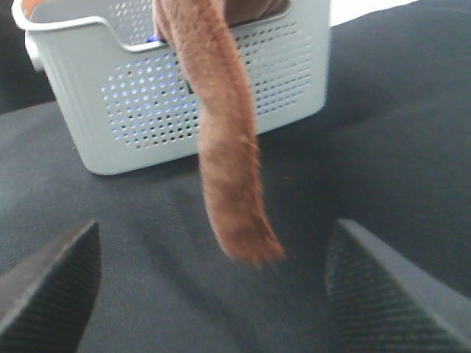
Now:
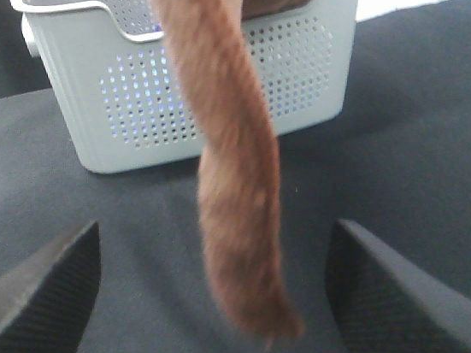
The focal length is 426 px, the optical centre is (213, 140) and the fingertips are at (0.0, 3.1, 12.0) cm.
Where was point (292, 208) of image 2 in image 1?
[284, 194]
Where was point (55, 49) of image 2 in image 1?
[59, 62]
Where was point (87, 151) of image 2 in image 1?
[92, 155]
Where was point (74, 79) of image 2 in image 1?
[78, 88]
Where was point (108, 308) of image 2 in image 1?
[123, 291]
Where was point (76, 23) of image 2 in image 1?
[77, 37]
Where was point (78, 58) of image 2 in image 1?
[80, 69]
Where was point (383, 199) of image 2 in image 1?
[368, 181]
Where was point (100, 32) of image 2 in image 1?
[99, 45]
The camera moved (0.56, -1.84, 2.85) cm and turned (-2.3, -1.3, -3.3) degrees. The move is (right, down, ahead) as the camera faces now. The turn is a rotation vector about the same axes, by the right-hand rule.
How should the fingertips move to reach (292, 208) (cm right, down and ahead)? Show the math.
In image 1: (284, 194)
Lens distortion: small
Without the rotation = (284, 194) rotated by (2.3, 1.3, 3.3) degrees = (291, 181)
Parallax in y = 181 − 208 = -27 px
Pixels from centre = 181 − 140 = 41 px
Depth = (focal length × move down − pixels from centre × move ahead) ÷ parallax = (426 × (-1.84) − 41 × 2.85) ÷ (-27) = (-783.84 − 116.85) ÷ (-27) = -900.69 ÷ (-27) = 33.4 cm
Right of the camera = (x − centre x) × depth ÷ focal length = (292 − 213) × 33.4 ÷ 426 = 6.2 cm
Down from the camera = (y − centre y) × depth ÷ focal length = (208 − 140) × 33.4 ÷ 426 = 5.3 cm
From the fingertips = (right, down, depth) − fingertips = (6.2, 5.3, 33.4) − (0.0, 3.1, 12.0) = (6.2, 2.2, 21.4) cm
Is that point where the fingertips would close? no
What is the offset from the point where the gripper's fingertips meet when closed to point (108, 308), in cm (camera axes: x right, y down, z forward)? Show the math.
In image 1: (123, 291)
Lens distortion: small
Without the rotation = (123, 291) rotated by (2.3, 1.3, 3.3) degrees = (126, 266)
Parallax in y = 266 − 308 = -42 px
Pixels from centre = 266 − 140 = 126 px
Depth = (focal length × move down − pixels from centre × move ahead) ÷ parallax = (426 × (-1.84) − 126 × 2.85) ÷ (-42) = (-783.84 − 359.1) ÷ (-42) = -1142.94 ÷ (-42) = 27.2 cm
Right of the camera = (x − centre x) × depth ÷ focal length = (108 − 213) × 27.2 ÷ 426 = -6.7 cm
Down from the camera = (y − centre y) × depth ÷ focal length = (308 − 140) × 27.2 ÷ 426 = 10.7 cm
From the fingertips = (right, down, depth) − fingertips = (-6.7, 10.7, 27.2) − (0.0, 3.1, 12.0) = (-6.7, 7.6, 15.2) cm
Is that point where the fingertips would close? no
